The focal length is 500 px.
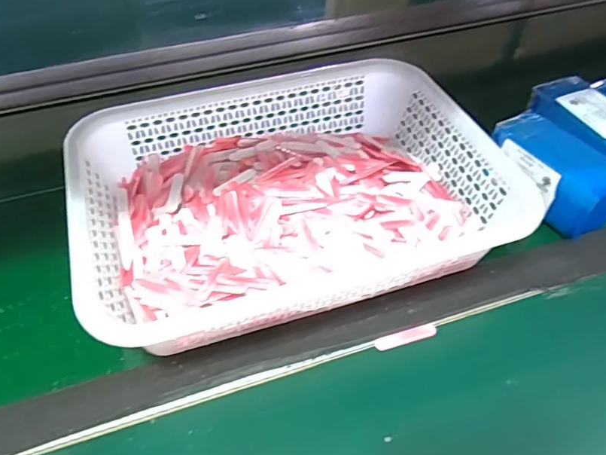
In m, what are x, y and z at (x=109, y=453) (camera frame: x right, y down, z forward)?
(-0.133, 0.155, 0.332)

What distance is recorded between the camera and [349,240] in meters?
0.440

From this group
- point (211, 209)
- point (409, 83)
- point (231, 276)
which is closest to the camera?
point (231, 276)

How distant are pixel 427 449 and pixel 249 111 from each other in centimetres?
35.4

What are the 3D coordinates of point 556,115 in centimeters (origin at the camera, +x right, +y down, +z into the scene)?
(25.9, -11.4, 52.0)

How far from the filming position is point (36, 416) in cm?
33.9

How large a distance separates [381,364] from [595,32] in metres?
2.054

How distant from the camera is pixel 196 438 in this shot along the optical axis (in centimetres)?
34.2

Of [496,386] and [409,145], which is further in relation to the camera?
[409,145]

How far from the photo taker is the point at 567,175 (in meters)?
0.460

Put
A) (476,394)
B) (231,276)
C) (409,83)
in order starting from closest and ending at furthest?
(476,394), (231,276), (409,83)

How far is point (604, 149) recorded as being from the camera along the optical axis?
0.489m

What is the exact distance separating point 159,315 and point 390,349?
0.188 m

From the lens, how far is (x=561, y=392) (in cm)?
37.5

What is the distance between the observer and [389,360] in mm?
383

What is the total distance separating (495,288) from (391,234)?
0.100 meters

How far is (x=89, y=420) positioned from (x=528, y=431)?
311 mm

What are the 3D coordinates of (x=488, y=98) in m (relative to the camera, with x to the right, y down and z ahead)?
(0.688, -0.481, 1.886)

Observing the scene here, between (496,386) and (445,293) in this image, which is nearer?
(496,386)

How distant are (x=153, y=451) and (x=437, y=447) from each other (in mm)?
195

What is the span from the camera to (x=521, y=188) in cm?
41.0

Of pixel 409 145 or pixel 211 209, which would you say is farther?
pixel 409 145

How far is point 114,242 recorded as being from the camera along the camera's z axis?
0.426 m
